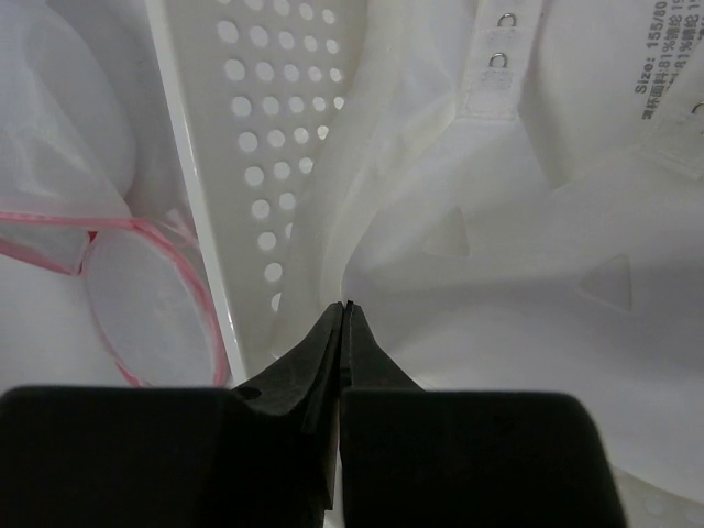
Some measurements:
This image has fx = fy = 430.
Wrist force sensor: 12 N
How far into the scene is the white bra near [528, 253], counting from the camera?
0.149m from the camera.
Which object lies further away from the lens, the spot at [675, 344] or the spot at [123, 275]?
The more distant is the spot at [123, 275].
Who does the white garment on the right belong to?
Can't tell from the photo.
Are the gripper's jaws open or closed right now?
They look closed, with their tips meeting.
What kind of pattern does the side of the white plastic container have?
It has rows of small round holes.
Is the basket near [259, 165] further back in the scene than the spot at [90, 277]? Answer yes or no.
No
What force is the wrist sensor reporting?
12 N
